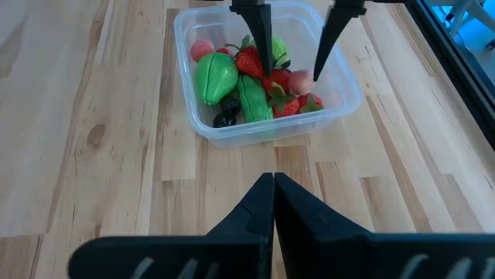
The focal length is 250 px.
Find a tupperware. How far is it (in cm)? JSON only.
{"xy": [212, 23], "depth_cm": 29.8}
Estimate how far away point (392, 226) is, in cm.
26.1
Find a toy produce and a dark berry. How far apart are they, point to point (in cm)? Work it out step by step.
Toy produce: pixel (217, 74), depth ~ 28.0 cm
Dark berry: pixel (224, 120), depth ~ 29.1 cm
Difference in the image plane ~ 5.1 cm
Depth difference = 29.1 - 28.0 = 1.1 cm
Distance = sqrt(difference in the image plane**2 + depth difference**2) = sqrt(5.1**2 + 1.1**2) = 5.2 cm
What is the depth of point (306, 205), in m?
0.074
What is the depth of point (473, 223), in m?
0.270
